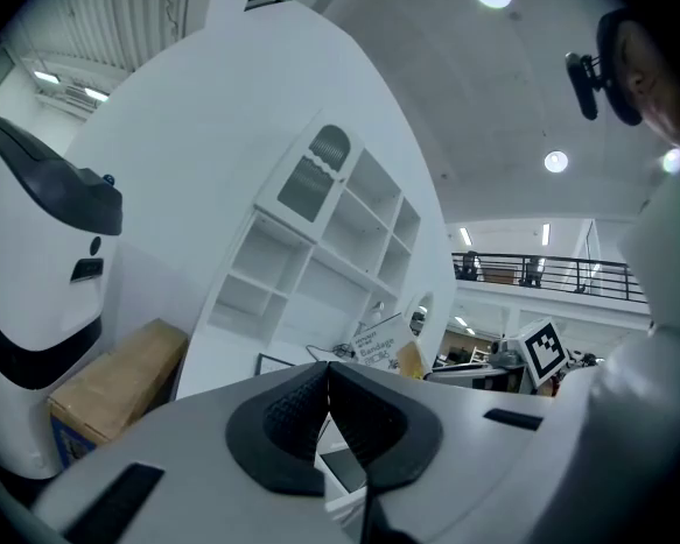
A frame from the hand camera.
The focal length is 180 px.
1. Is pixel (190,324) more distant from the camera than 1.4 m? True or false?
false
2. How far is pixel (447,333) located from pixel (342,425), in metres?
about 7.75 m
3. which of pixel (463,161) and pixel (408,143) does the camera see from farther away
pixel (463,161)
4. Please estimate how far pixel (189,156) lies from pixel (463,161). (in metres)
about 5.77 m
